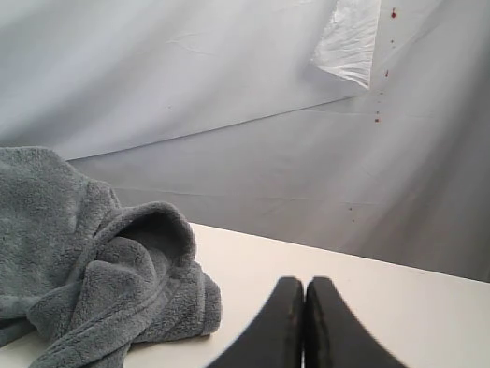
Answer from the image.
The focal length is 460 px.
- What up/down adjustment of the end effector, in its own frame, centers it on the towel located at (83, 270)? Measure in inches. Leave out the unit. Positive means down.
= 6
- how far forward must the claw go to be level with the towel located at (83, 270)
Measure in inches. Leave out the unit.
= 12
